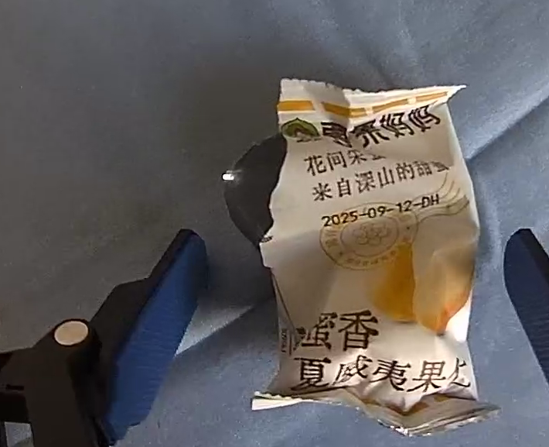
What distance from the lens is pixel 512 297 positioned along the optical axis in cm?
10.9

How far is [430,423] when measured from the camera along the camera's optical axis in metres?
0.10

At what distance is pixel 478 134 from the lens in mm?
124

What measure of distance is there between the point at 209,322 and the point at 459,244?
0.07 meters

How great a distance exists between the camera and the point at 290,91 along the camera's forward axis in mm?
105

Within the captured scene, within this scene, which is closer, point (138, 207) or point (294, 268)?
point (294, 268)

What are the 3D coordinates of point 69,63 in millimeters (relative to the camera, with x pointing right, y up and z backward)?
(-71, 49, -144)

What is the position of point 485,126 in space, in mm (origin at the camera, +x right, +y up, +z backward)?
(60, 26, -124)

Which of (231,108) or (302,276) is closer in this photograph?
(302,276)

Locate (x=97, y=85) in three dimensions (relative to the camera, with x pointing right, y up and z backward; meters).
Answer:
(-0.058, 0.041, -0.142)

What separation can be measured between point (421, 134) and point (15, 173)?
0.418 feet

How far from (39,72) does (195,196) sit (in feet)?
0.24

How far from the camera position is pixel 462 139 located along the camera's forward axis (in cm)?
12.5

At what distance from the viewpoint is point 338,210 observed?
101mm

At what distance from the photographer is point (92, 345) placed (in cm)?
8.1

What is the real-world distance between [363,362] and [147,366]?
1.75 inches

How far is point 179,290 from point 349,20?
0.09m

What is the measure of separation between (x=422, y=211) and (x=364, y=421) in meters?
0.06

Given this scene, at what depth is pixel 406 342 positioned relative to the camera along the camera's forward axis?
0.10 m

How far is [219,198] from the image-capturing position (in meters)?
0.13

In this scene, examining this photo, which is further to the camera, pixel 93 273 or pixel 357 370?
pixel 93 273
